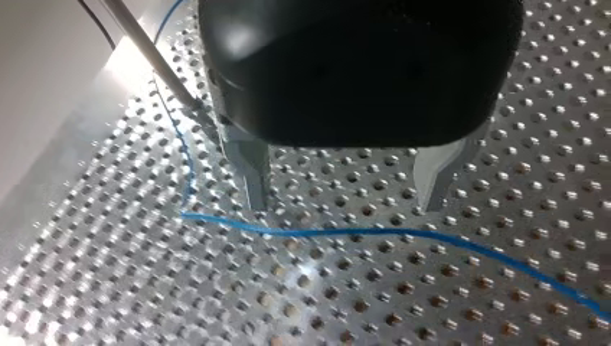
Q: Camera-wise, the point at x=166, y=195 or the point at x=541, y=202, which is closer?
A: the point at x=541, y=202
Q: Find the depth of the point at x=9, y=242. (Unit: meters) Round it.
A: 0.35 metres
Q: Determine whether the point at x=512, y=153 is located at a distance greater than 0.13 metres from the camera. Return a boolean.
A: true
